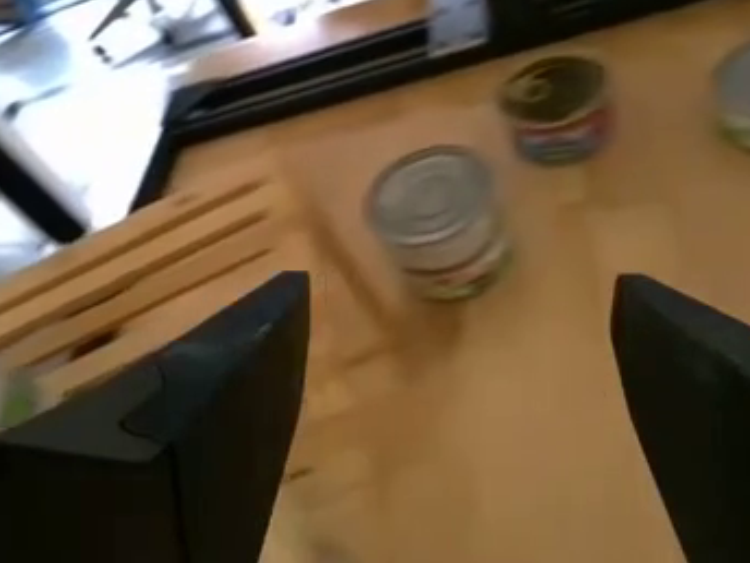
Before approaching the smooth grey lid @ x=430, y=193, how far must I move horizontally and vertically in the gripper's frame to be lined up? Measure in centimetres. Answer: right: 0.8, down: 10.5
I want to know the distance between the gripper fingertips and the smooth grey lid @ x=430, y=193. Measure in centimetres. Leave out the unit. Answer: 34.2
